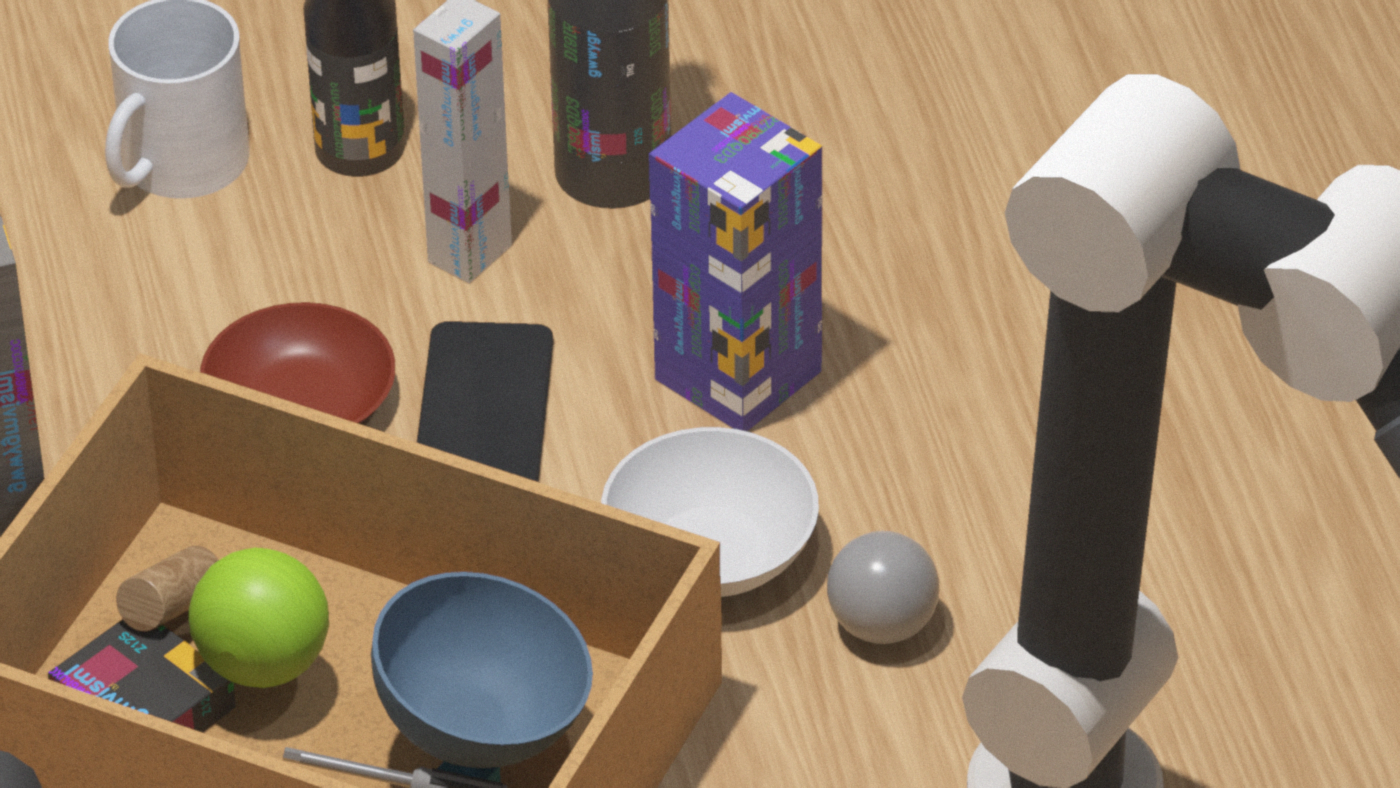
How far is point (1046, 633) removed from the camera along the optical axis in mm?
3118

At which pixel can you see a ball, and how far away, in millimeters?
(883, 587), 3319 millimeters

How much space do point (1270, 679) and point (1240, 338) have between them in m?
0.287

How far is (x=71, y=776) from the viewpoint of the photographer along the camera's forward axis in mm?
3230

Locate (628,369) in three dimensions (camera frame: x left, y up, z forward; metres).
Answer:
(0.045, 0.015, 3.532)

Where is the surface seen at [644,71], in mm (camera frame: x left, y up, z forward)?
(35, 203, 3563)

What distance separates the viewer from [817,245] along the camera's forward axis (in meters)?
3.447

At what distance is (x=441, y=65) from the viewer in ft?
11.376

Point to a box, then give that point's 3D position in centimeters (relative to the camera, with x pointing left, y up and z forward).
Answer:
[463,137], at (14.6, 15.8, 350.2)

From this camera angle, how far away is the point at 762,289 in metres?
3.421

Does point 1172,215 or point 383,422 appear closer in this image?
point 1172,215

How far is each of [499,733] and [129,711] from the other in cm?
22.8

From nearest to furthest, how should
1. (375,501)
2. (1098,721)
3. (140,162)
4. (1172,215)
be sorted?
(1172,215) → (1098,721) → (375,501) → (140,162)

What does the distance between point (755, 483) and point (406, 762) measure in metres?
0.293

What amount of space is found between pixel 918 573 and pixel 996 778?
148 mm

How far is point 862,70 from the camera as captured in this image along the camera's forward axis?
3728 millimetres

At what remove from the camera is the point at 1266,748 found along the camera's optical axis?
3.303m

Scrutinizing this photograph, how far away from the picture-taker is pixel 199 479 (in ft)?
11.218

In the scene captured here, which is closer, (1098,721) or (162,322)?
(1098,721)
